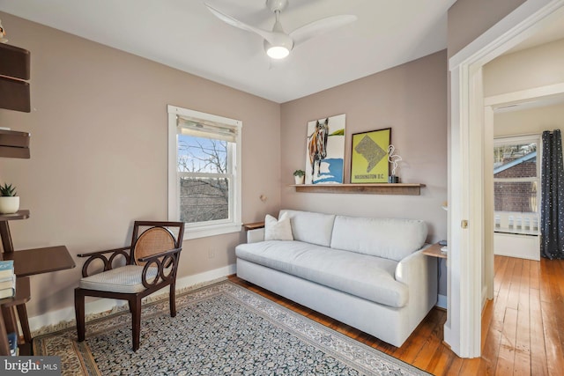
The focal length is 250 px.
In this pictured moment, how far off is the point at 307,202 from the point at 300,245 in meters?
0.90

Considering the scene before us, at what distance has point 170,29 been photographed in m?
2.23

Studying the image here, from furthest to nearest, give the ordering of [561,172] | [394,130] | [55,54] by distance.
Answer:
[561,172], [394,130], [55,54]

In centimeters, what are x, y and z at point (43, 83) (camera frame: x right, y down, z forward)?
(-204, -90, 217)

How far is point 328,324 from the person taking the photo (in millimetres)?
2309

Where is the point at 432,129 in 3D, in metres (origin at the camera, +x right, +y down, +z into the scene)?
(1.58, -0.62, 2.66)

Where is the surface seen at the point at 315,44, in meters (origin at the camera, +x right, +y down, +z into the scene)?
(0.32, -1.38, 2.44)

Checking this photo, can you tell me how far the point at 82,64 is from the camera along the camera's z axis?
2.36 m

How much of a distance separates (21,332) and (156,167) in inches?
69.3

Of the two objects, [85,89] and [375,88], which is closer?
[85,89]

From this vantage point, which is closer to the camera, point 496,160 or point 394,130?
point 394,130

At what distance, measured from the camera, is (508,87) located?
2.48 metres

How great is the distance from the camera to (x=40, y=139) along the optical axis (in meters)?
2.16

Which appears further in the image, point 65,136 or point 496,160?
point 496,160

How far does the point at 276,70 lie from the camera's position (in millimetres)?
2988

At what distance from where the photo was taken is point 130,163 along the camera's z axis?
2656 millimetres

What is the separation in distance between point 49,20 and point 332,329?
11.7 ft

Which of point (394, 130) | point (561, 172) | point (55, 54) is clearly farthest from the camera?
point (561, 172)

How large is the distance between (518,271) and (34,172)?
585 centimetres

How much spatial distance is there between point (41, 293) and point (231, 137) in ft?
8.23

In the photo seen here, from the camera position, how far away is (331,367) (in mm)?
1750

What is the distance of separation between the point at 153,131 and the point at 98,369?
2.17 metres

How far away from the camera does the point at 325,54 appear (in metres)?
2.62
